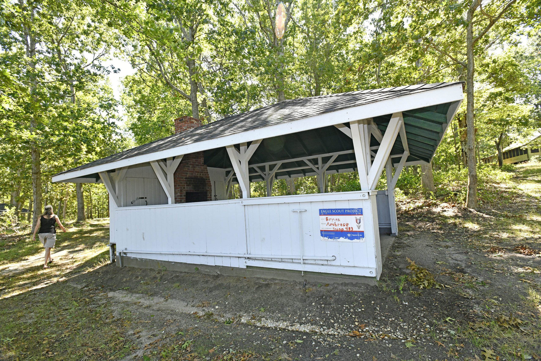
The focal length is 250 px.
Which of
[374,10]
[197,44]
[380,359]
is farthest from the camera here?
[374,10]

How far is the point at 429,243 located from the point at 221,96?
13.0 meters

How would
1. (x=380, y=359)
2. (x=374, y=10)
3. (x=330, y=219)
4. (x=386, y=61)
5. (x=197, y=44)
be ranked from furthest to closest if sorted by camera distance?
(x=386, y=61) → (x=374, y=10) → (x=197, y=44) → (x=330, y=219) → (x=380, y=359)

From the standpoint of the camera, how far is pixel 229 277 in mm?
5117

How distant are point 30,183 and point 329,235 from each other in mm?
23671

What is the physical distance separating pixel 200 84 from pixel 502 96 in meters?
16.7

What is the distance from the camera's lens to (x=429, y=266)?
4.88m

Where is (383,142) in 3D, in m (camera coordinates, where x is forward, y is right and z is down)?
(3.84, 1.73, -0.59)

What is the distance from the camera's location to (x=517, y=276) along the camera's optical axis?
412cm

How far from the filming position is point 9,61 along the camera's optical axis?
9.38m

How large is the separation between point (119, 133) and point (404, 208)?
16.5m

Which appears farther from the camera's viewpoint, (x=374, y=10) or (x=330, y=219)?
(x=374, y=10)

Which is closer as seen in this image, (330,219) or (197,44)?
(330,219)

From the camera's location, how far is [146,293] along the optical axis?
5.13 meters

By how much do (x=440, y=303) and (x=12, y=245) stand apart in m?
14.9

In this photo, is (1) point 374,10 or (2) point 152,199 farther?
(1) point 374,10

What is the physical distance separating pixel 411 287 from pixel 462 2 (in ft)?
30.2

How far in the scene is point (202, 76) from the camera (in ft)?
48.1

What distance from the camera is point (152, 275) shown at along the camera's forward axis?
5.98 metres

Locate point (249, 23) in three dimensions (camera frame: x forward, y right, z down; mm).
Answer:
(18594, -1525, -11604)

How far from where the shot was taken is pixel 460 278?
4.21 m

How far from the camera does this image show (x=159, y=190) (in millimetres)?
7852

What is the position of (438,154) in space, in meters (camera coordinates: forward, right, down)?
(18.59, 12.44, -1.89)
